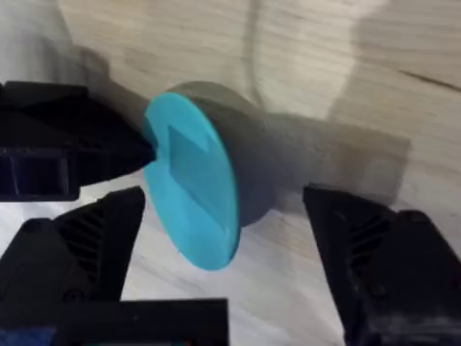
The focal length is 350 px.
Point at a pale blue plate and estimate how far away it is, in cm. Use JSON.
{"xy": [190, 173], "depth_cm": 22.2}
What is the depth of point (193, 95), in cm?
22.2
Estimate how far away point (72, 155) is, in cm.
19.5
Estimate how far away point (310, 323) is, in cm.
27.6
